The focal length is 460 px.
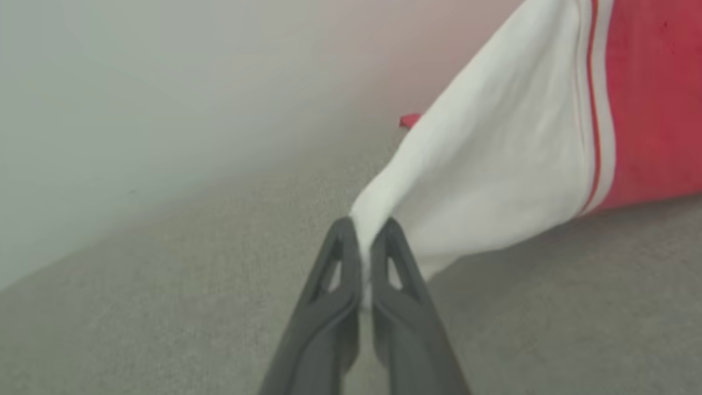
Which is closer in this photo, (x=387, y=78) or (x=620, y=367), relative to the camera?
(x=620, y=367)

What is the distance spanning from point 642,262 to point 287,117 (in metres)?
0.335

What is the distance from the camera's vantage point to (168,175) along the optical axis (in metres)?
0.480

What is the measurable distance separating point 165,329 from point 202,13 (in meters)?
0.254

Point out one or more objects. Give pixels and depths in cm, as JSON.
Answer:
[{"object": "pale wall", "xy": [70, 15], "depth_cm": 37.4}]

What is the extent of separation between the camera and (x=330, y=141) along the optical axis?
0.477 m

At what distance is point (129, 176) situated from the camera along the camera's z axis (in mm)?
475

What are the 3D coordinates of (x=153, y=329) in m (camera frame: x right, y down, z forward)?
(-0.123, 0.082, 0.292)

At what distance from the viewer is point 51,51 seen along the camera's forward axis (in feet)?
1.278

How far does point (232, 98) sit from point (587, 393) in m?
0.372

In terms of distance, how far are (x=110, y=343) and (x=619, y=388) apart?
0.285 meters

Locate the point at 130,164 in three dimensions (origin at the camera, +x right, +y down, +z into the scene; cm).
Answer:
(-21.8, -3.3, 46.6)

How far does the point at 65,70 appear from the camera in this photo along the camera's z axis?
40.1 cm

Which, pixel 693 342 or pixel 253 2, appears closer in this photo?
pixel 693 342

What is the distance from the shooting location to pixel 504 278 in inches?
9.35

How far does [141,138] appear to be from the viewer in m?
0.450

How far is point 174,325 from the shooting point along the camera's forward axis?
288 mm

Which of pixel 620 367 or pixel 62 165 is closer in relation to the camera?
pixel 620 367
